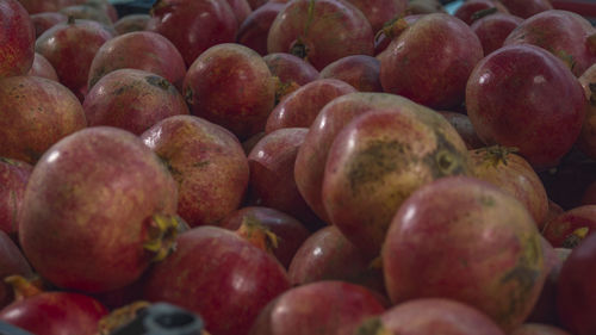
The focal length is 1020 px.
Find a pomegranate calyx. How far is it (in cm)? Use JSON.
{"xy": [161, 236], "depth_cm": 55.9}
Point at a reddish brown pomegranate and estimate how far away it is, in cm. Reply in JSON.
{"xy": [98, 211], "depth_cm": 54.0}
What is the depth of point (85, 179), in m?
0.539
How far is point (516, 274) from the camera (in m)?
0.503
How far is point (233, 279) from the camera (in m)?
0.568
